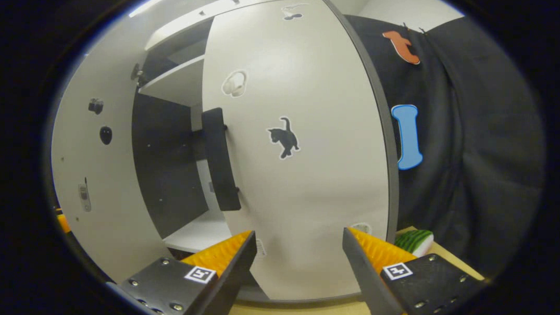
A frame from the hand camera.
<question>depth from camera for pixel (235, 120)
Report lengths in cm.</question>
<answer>22.9</answer>
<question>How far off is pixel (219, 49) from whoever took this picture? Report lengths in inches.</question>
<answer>8.8</answer>
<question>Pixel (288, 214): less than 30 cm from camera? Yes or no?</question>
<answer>Yes.</answer>
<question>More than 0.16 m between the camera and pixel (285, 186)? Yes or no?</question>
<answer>Yes.</answer>
